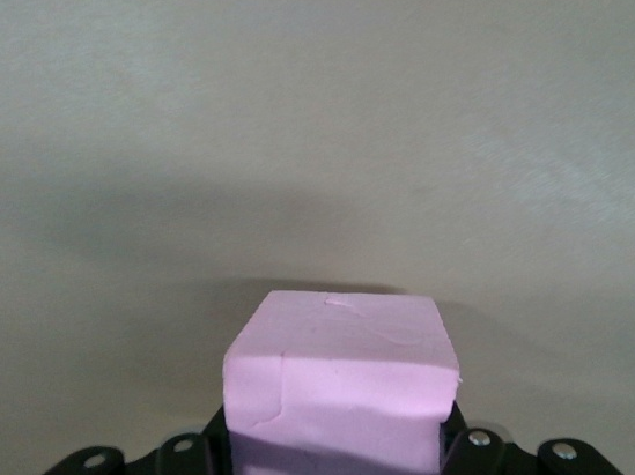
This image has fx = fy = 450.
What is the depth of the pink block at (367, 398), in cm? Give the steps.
Actual size ≈ 6.1 cm
Endpoints: (224, 398), (453, 398)
Apparent size = 453 - 224 = 229 px
Depth = focal length × actual size / apparent size = 450 × 6.1 / 229 = 12.0 cm
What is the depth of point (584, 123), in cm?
19.4
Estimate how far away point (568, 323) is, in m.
0.20
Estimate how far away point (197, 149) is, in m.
0.20
